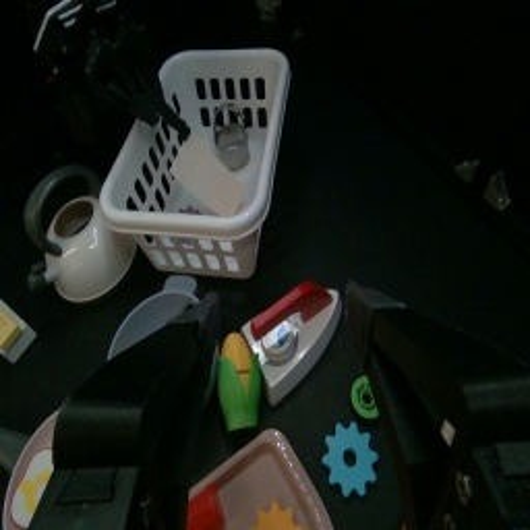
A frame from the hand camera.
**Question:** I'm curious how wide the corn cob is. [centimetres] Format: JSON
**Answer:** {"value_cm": 4.2}

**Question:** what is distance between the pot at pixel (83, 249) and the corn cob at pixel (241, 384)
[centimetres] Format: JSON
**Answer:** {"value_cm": 23.8}

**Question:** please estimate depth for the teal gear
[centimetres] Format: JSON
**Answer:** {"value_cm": 31.5}

